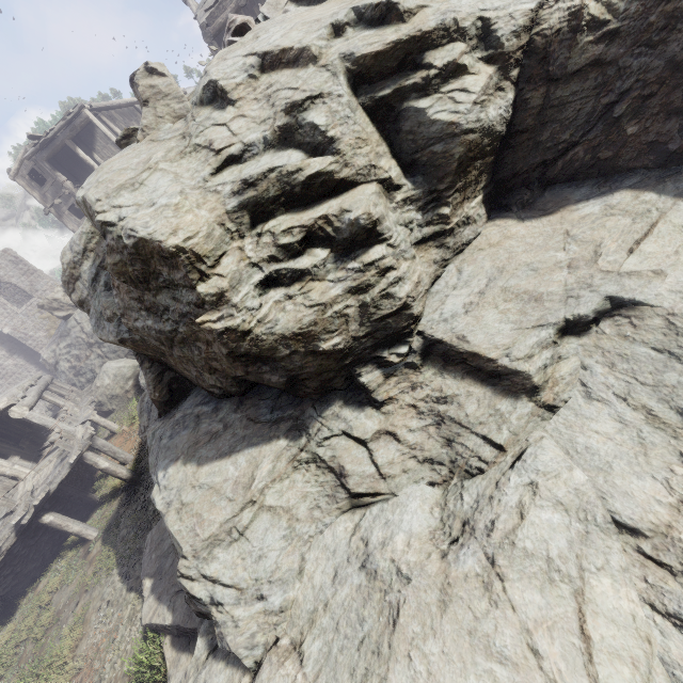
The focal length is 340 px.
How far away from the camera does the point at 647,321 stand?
372cm

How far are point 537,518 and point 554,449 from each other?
0.76 meters

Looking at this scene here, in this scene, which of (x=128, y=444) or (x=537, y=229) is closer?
(x=537, y=229)

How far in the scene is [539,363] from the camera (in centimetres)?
395

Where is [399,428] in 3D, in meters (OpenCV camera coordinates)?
(0.78, 1.17, 4.60)

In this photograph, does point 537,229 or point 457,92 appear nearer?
point 457,92

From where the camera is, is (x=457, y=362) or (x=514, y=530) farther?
(x=457, y=362)

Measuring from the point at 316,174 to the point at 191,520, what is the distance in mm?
4909

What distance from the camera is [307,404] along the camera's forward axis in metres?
5.16

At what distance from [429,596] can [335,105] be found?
5215 mm

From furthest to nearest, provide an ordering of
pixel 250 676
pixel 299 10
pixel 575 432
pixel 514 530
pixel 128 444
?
pixel 128 444, pixel 299 10, pixel 250 676, pixel 575 432, pixel 514 530

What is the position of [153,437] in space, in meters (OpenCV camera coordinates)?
(-3.51, 1.78, 6.37)

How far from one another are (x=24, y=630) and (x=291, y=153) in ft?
55.5

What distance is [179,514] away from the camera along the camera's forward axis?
500 cm

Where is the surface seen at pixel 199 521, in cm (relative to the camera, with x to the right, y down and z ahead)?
(-201, 254, 482)

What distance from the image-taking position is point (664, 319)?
3.62 meters

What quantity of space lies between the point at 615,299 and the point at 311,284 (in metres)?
3.49

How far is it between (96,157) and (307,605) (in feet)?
105

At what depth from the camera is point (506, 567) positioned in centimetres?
312

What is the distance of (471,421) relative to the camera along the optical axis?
414cm

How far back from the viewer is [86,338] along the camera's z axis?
74.9ft

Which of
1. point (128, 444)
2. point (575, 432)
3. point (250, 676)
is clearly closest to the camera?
point (575, 432)

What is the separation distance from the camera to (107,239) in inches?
155
